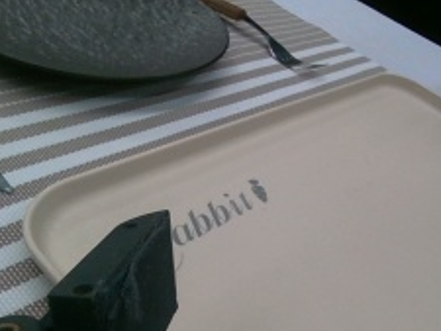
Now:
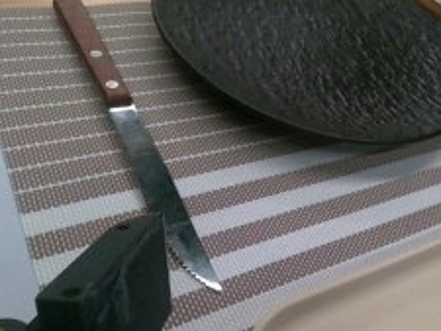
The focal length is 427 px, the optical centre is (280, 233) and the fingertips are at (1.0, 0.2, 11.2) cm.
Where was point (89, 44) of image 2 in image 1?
out of view
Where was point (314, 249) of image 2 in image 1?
[98, 159]
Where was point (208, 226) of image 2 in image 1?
[0, 153]
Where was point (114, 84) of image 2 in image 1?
out of view
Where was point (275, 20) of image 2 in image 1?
[54, 10]
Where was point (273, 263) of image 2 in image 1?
[62, 171]
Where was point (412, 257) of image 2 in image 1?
[178, 146]
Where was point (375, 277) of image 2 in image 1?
[145, 164]
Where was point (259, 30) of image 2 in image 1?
[39, 16]
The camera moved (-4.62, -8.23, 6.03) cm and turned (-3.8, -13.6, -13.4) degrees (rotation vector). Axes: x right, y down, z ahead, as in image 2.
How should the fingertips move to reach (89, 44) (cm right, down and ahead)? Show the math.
Same point in image 1: out of view, so can't triangulate
Depth ≈ 22.4 cm
Right of the camera = (x - centre x) × depth / focal length = (89 - 280) × 22.4 / 427 = -10.0 cm
Down from the camera = (y - centre y) × depth / focal length = (44 - 233) × 22.4 / 427 = -9.9 cm
From the fingertips = (right, down, depth) - fingertips = (-10.0, -9.9, 22.4) - (1.0, 0.2, 11.2) = (-11.0, -10.1, 11.2) cm
Is that point where the fingertips would close? no
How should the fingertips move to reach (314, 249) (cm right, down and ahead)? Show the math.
Same point in image 1: (98, 159)
Lens distortion: small
With the camera's turn undone = (98, 159) rotated by (3.8, 13.6, 13.4) degrees = (230, 108)
Parallax in y = 108 - 249 = -141 px
Pixels from centre = 108 - 233 = -125 px
Depth = (focal length × move down - pixels from centre × move ahead) / parallax = (427 × (-8.23) - (-125) × 6.03) / (-141) = (-3514.21 - (-753.75)) / (-141) = -2760.46 / (-141) = 19.6 cm
Right of the camera = (x - centre x) × depth / focal length = (314 - 280) × 19.6 / 427 = 1.6 cm
Down from the camera = (y - centre y) × depth / focal length = (249 - 233) × 19.6 / 427 = 0.7 cm
From the fingertips = (right, down, depth) - fingertips = (1.6, 0.7, 19.6) - (1.0, 0.2, 11.2) = (0.6, 0.5, 8.4) cm
Is that point where the fingertips would close? no
